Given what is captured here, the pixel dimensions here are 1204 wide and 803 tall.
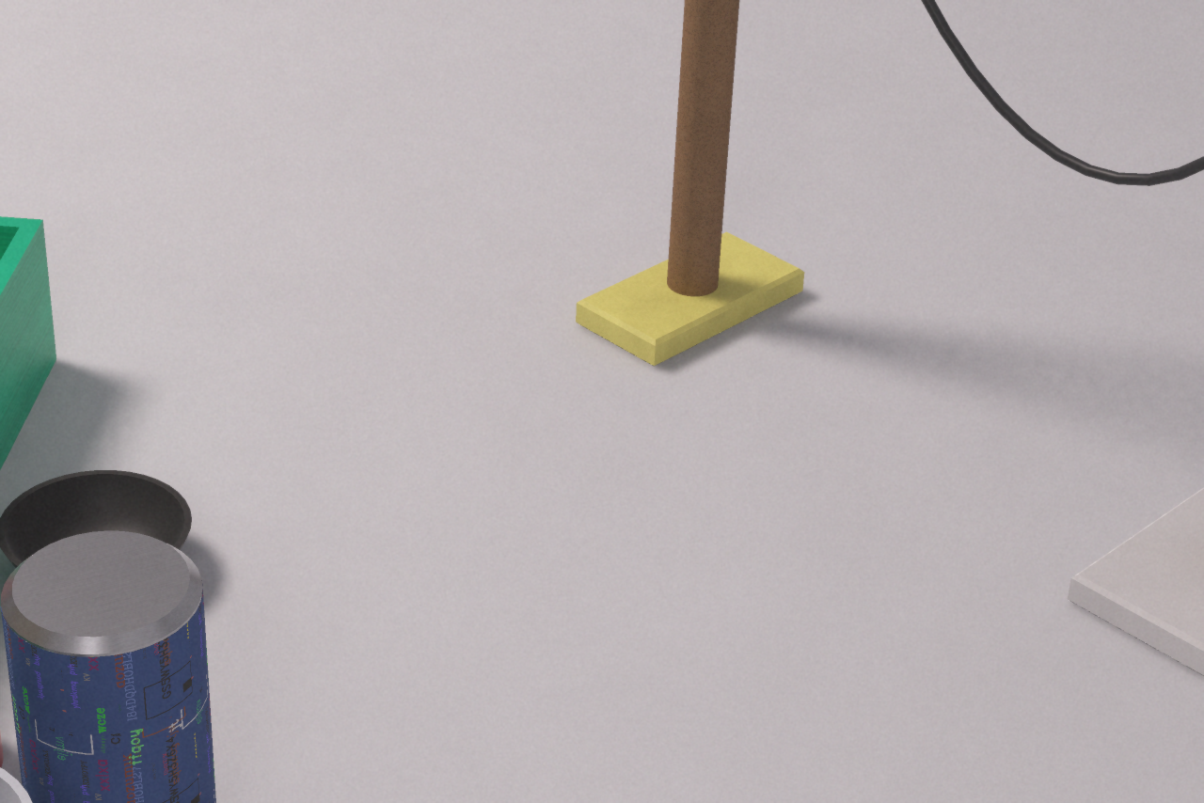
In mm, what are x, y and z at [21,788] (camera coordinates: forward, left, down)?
(761, 182, 121)

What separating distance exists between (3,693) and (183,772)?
0.15 meters

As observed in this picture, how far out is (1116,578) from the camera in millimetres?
1007

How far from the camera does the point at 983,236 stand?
1.28 metres

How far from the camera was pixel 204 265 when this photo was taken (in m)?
1.22

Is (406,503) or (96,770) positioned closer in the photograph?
(96,770)

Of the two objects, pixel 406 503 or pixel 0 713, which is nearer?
pixel 0 713

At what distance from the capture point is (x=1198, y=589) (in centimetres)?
100.3

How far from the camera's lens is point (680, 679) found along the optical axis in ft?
3.16

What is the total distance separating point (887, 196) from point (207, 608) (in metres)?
0.49

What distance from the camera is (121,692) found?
2.588 ft

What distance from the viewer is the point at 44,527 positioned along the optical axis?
101.6cm

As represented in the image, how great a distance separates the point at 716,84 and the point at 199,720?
0.44 m

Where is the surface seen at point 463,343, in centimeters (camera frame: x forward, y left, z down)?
(117.1, 6.7, -2.8)

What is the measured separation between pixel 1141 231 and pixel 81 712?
0.71 metres

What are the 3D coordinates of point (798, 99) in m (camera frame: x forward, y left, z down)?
(1.413, -0.114, -0.176)

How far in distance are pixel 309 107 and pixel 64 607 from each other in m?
0.63

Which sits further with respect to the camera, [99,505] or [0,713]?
[99,505]

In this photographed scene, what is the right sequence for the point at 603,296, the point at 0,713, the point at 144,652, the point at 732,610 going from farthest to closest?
the point at 603,296
the point at 732,610
the point at 0,713
the point at 144,652

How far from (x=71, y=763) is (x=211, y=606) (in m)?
0.19

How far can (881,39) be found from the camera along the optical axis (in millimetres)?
1489

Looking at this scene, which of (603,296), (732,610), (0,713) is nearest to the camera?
(0,713)

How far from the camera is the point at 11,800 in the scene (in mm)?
763
